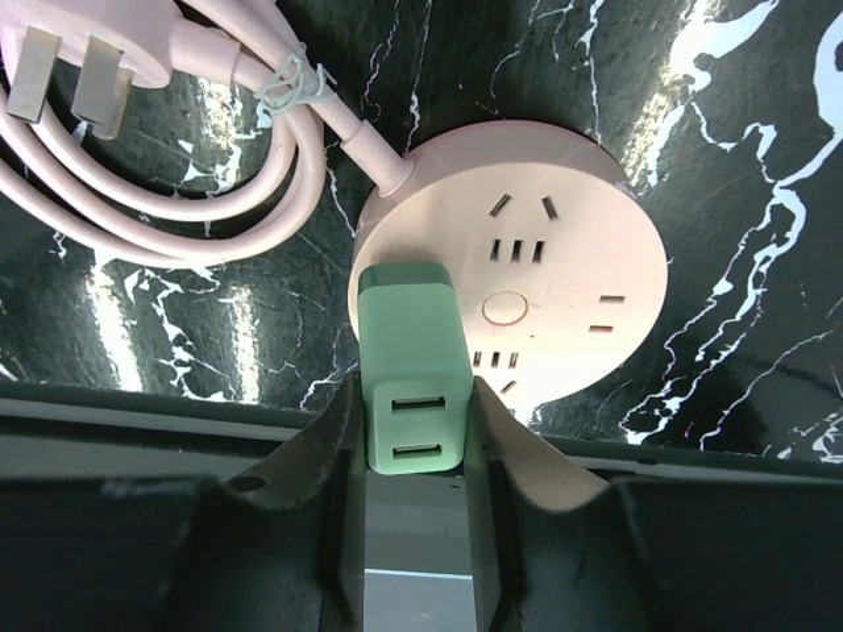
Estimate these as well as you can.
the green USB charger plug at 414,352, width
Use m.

About 0.025 meters.

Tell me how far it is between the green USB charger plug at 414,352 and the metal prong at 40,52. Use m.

Around 0.108 meters.

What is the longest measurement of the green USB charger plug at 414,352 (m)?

Best guess, 0.056 meters.

